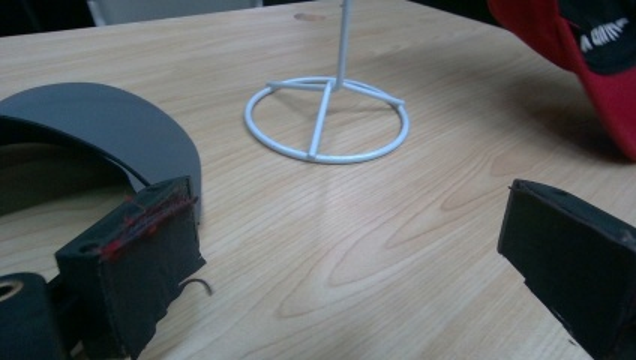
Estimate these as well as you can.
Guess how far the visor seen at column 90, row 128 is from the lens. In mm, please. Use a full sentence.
In this image, the depth of the visor seen at column 90, row 128 is roughly 158 millimeters.
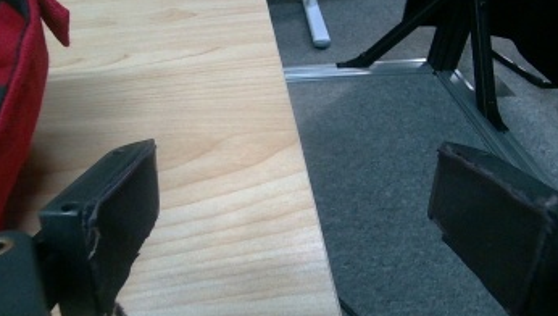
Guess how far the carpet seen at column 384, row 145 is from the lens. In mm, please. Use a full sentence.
In this image, the depth of the carpet seen at column 384, row 145 is roughly 1040 millimeters.
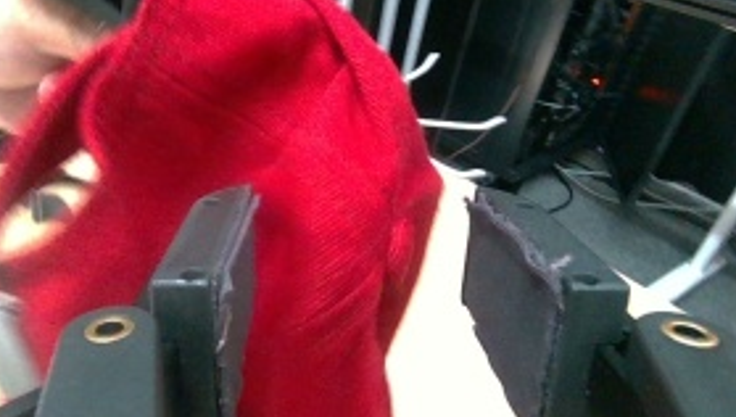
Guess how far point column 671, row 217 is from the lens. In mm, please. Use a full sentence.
In this image, the depth of point column 671, row 217 is roughly 2061 millimeters.
